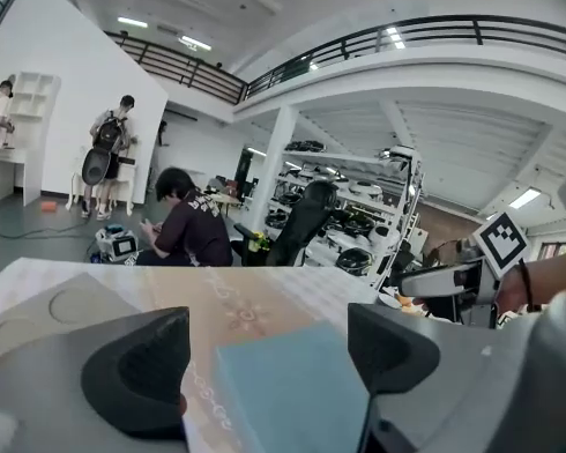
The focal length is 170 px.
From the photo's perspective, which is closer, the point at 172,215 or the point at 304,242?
the point at 172,215

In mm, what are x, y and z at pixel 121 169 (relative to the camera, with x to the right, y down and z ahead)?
(-2246, -795, 1807)

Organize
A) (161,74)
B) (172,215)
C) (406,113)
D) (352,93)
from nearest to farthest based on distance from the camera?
(172,215)
(352,93)
(406,113)
(161,74)

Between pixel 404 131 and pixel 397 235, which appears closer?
pixel 397 235

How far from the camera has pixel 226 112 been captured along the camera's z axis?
3995 millimetres

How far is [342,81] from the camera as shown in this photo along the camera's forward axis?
5.681 ft

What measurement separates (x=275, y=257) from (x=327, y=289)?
637mm

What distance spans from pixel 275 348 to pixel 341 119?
3.650m

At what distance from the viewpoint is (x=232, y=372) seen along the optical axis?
0.180 meters

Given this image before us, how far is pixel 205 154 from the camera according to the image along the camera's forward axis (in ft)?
15.906

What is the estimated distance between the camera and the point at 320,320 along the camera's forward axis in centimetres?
41.5

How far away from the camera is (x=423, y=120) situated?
1.919 meters

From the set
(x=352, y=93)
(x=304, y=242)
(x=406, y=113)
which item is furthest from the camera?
(x=406, y=113)

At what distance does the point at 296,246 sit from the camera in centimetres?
124.6

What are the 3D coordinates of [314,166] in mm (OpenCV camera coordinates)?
(573, -1059, 2993)

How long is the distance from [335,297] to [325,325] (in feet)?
0.770

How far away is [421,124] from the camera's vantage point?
6.618 feet

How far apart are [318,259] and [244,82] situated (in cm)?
507.7

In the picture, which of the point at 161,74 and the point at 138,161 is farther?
the point at 161,74

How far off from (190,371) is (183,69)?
5.304 m

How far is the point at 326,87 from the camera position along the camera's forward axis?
6.298 feet

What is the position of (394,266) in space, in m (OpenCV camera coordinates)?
(1.805, 0.650, 2.555)

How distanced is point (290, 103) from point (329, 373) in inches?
122.58
